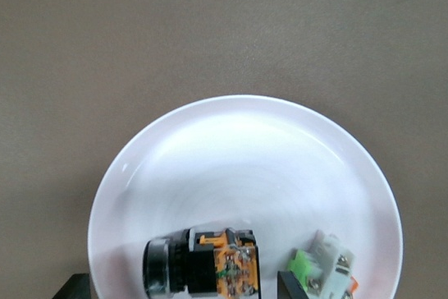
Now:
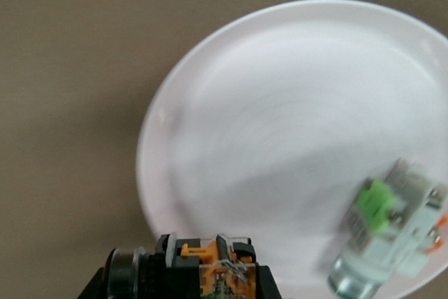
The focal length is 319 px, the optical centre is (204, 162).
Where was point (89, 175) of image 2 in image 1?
[38, 231]
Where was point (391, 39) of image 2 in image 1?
[310, 132]
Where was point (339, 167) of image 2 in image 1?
[272, 236]
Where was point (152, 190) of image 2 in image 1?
[98, 248]
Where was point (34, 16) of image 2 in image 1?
[13, 81]
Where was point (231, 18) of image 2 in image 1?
[185, 103]
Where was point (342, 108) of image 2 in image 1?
[274, 184]
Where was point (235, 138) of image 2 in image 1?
[182, 204]
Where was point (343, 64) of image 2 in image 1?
[274, 148]
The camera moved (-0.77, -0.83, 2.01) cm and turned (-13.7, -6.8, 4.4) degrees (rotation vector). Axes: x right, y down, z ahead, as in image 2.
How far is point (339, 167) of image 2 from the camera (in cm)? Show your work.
In image 1: (272, 236)
Lens distortion: small
With the camera's turn undone = (272, 236) rotated by (13.7, 6.8, -4.4) degrees = (313, 153)
Parallax in x = 313 - 339 = -26 px
Pixels from centre = 313 - 204 = 109 px
Depth = (focal length * move right - pixels from centre * move ahead) / parallax = (319 * (-0.77) - 109 * 2.01) / (-26) = (-245.63 - 219.09) / (-26) = -464.72 / (-26) = 17.9 cm
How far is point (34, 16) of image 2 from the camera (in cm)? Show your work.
In image 1: (13, 81)
Lens distortion: small
With the camera's turn undone = (13, 81) rotated by (13.7, 6.8, -4.4) degrees = (39, 16)
Parallax in x = 39 - 34 = 5 px, too small to triangulate
Depth by eye ~ 18.2 cm
